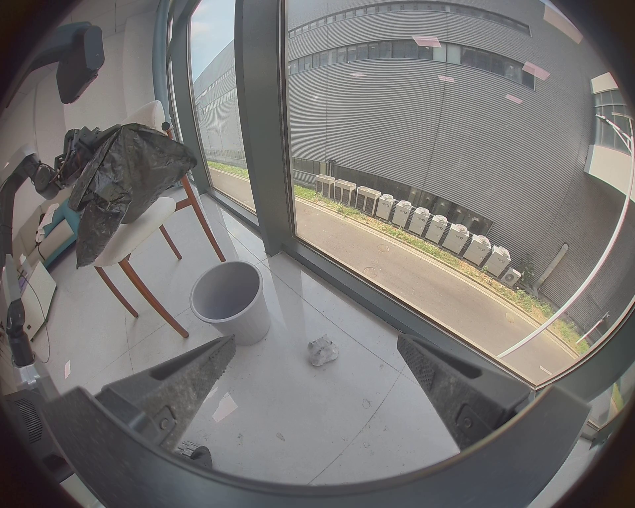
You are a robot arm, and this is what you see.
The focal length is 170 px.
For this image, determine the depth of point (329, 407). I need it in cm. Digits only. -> 40.8
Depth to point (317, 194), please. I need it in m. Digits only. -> 0.693
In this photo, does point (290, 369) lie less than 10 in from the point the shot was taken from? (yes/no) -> no
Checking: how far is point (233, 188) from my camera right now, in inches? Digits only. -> 50.2
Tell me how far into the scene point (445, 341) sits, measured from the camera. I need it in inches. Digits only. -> 19.2
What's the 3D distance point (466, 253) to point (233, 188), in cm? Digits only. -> 151.2
